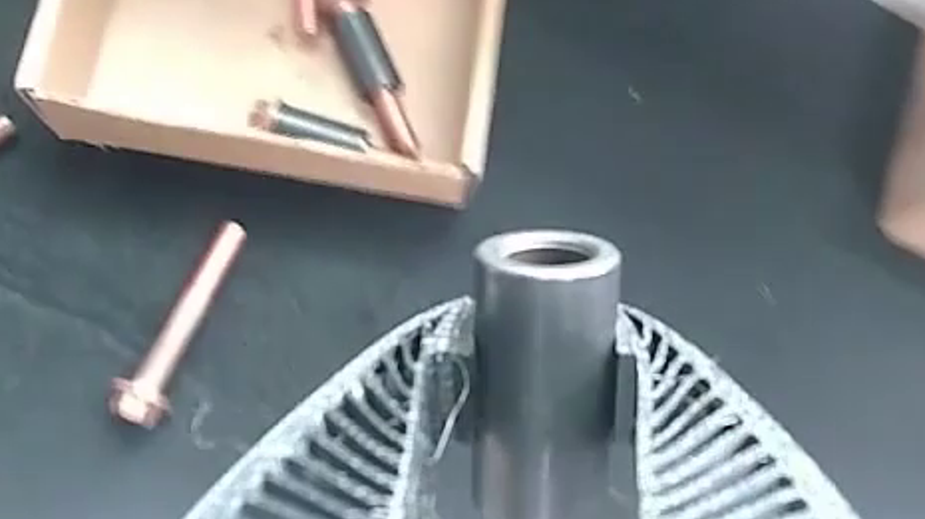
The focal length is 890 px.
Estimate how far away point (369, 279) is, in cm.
34.7
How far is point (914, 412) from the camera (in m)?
0.39
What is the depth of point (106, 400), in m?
0.31
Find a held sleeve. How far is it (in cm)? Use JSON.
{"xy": [548, 422], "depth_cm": 12.6}
